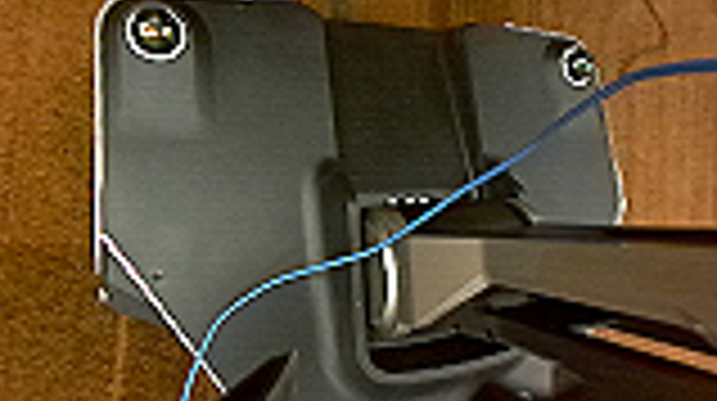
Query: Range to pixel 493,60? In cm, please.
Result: 53 cm.
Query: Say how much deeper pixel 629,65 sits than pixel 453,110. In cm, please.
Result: 49 cm.
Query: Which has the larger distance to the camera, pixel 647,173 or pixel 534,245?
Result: Pixel 647,173.
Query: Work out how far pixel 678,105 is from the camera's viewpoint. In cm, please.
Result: 110 cm.
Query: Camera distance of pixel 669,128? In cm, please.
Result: 108 cm.
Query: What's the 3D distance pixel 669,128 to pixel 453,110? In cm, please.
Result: 89 cm.
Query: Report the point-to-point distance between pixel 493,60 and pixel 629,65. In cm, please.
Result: 72 cm.
